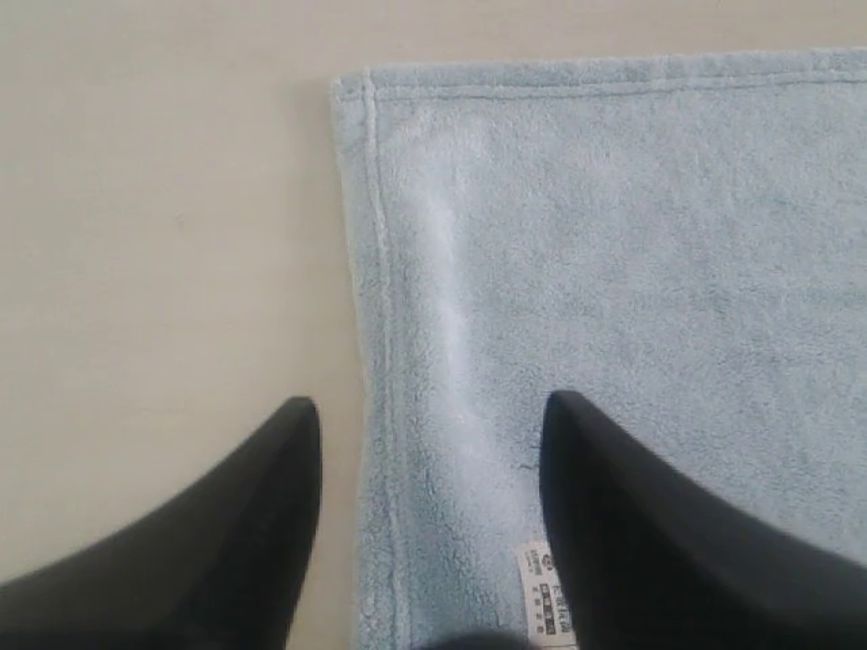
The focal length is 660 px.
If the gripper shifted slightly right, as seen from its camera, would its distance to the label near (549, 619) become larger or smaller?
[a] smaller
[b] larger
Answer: a
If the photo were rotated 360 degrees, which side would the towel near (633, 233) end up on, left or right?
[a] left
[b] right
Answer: b
